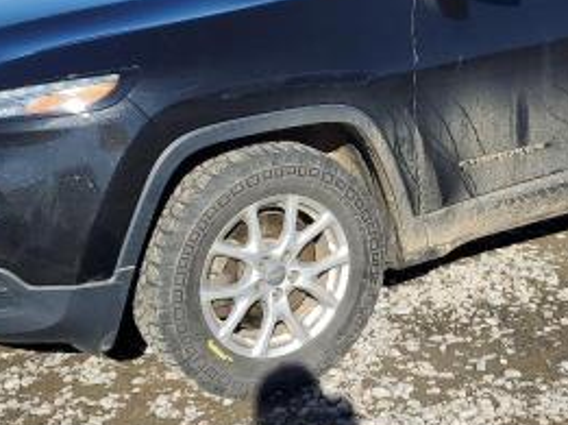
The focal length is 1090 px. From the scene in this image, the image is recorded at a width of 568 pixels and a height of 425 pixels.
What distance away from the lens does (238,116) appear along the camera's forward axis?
334 cm

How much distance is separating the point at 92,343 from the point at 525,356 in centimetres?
147

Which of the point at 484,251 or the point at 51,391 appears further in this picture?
the point at 484,251

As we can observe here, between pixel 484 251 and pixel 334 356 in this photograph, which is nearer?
pixel 334 356

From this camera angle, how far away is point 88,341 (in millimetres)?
3385

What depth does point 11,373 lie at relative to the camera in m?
3.87

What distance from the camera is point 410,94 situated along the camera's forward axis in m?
3.57

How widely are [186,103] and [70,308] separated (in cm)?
69

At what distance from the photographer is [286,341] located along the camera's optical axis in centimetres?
363

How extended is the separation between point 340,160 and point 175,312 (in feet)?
2.60

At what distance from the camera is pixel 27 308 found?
3284mm

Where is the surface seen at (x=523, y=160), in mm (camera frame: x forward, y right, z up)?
(3846, 856, 186)

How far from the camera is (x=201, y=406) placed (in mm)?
3586

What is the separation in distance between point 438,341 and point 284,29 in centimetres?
127

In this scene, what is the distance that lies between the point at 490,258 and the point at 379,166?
3.93ft

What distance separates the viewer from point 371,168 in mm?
3694

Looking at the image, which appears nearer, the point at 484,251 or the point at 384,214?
the point at 384,214

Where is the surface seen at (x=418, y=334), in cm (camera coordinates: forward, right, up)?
(397, 49, -44)

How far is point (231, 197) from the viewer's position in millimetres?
3362

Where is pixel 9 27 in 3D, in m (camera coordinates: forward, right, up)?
(3.56, -0.88, 0.60)

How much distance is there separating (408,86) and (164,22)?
816 millimetres
